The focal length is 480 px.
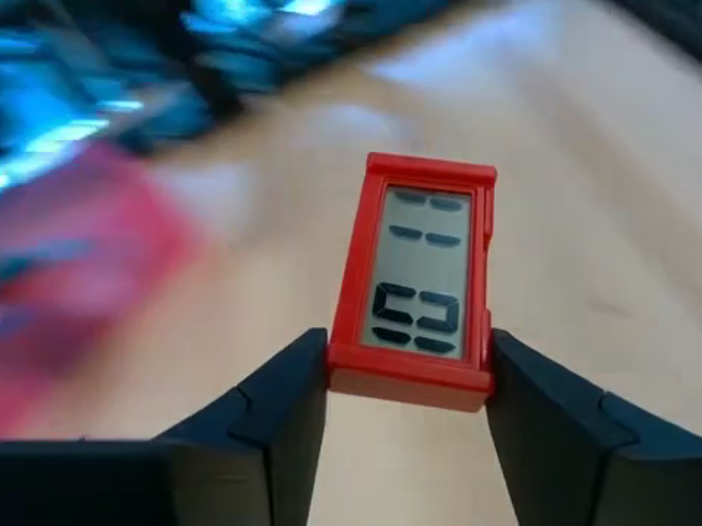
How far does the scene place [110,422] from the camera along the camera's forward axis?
28.6 centimetres

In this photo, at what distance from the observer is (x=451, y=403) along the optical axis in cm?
10.1

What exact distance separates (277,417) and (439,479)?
0.157m

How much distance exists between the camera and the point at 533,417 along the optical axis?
0.250ft

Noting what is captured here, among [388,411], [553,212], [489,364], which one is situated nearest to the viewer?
[489,364]

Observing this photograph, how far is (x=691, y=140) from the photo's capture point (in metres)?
0.251

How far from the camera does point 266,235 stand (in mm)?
335

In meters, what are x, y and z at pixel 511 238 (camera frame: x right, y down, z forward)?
(0.087, -0.013, 0.257)

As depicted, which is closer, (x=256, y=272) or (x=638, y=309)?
(x=638, y=309)

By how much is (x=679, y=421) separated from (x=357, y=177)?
0.770 ft

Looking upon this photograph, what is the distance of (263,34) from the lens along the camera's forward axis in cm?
46.6

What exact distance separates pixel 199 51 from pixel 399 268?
0.439 meters

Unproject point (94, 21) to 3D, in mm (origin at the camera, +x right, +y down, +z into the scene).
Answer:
(-229, -215, 423)

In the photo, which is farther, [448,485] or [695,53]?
[695,53]

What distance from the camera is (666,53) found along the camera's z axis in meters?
0.298

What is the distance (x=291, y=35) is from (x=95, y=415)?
37.2 cm

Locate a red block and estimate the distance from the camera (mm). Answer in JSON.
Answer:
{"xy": [419, 278], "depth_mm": 110}

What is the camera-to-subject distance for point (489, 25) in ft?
1.285
